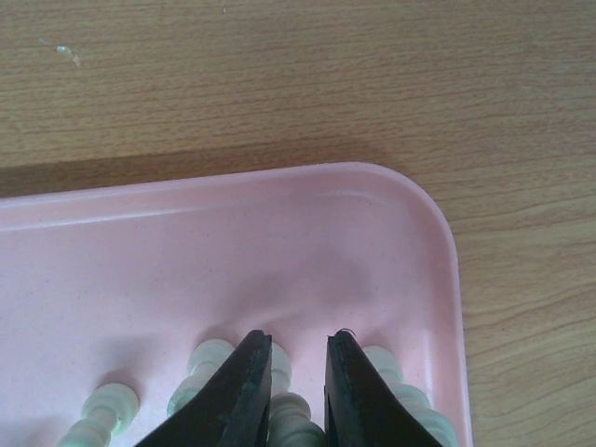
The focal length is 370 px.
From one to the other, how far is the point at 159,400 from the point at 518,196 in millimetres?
147

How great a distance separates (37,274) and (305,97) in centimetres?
10.7

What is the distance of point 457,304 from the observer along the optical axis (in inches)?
4.68

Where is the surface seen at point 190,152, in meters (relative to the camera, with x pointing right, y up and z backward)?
(-0.037, 0.024, -0.124)

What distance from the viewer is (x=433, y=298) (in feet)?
0.419

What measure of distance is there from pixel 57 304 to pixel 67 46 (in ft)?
0.280

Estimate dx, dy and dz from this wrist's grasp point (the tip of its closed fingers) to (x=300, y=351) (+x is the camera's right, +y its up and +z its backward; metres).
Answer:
(0.000, -0.011, -0.032)

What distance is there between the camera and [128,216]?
0.393ft

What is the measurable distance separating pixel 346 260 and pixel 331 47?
0.244 ft

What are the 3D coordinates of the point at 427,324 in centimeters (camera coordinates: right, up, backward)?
(4.6, -3.6, -13.0)

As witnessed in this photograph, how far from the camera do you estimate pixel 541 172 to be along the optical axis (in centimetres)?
13.4

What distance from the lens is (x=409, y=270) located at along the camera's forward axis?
5.07 inches

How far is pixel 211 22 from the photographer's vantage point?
0.401 ft

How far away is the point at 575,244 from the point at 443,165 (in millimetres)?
60

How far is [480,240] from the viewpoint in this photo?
13.4cm

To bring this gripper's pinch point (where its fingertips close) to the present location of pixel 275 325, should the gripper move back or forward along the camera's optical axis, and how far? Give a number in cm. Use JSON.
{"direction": "forward", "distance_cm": 3.1}

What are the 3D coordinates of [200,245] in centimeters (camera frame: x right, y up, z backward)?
(-3.3, -0.8, -12.3)

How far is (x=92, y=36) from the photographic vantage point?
0.119m

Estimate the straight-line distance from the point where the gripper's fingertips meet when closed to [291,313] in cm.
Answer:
3.1

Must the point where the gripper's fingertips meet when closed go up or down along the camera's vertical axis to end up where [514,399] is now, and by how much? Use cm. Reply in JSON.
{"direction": "down", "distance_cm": 3.4}

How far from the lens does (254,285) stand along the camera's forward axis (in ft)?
0.410

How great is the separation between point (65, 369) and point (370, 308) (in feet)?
0.345
